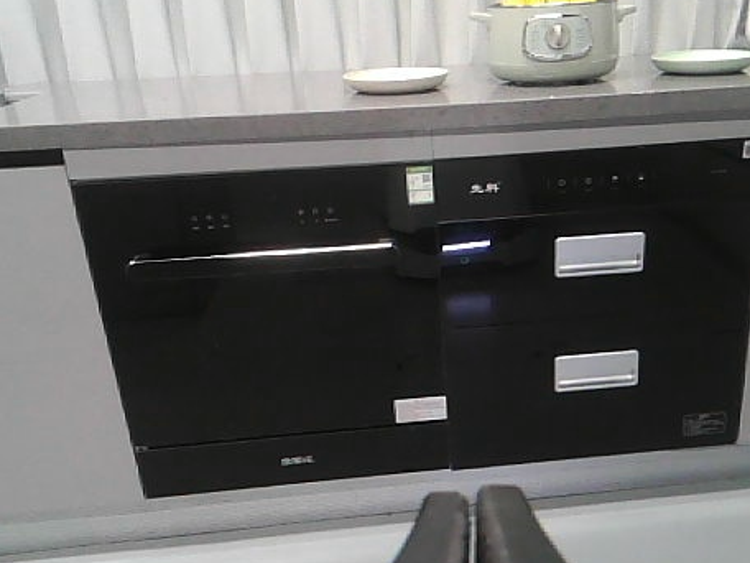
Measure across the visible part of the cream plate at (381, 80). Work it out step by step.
Physical span ≈ 17.7 cm
Edges: (344, 80), (443, 80)
Apparent span = 443 − 344 = 99 px
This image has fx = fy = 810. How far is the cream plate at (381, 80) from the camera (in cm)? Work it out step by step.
Distance from the camera = focal length × physical span / apparent span = 810 × 17.7 / 99 = 144.8 cm
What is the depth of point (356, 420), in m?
1.558
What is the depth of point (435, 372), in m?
1.537
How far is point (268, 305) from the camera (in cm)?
143.7
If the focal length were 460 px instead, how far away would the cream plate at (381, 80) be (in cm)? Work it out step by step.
Distance from the camera = focal length × physical span / apparent span = 460 × 17.7 / 99 = 82.2 cm
